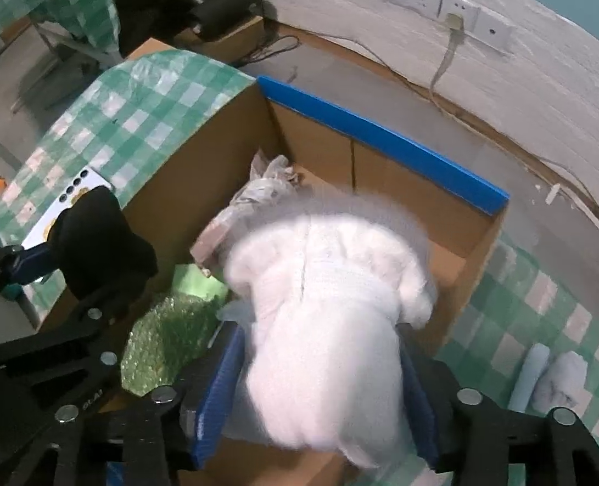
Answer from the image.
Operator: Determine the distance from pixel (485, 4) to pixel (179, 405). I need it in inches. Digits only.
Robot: 30.5
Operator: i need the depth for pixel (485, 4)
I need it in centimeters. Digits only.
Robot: 48.1
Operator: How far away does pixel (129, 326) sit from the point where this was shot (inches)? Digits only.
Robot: 10.9
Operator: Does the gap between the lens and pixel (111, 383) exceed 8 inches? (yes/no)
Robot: no
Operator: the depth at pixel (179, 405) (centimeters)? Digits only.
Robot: 7.3
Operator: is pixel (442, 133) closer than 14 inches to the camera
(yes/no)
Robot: no
